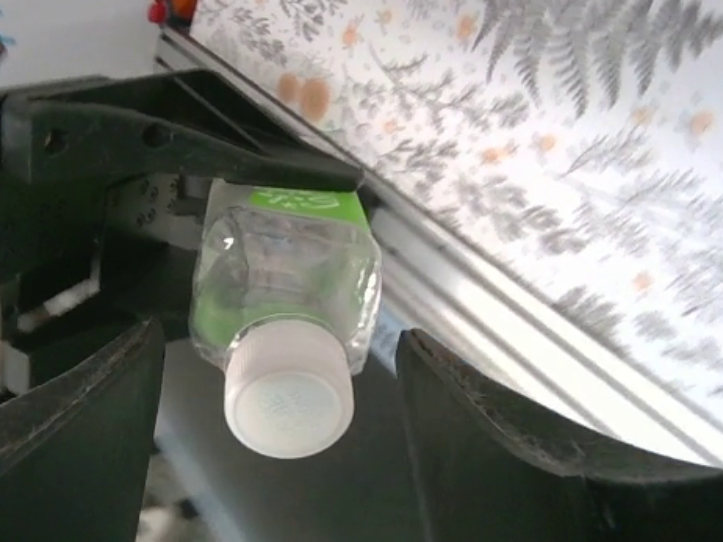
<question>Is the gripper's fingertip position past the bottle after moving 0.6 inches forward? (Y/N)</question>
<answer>N.</answer>
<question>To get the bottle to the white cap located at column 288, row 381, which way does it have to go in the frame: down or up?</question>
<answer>Down.</answer>
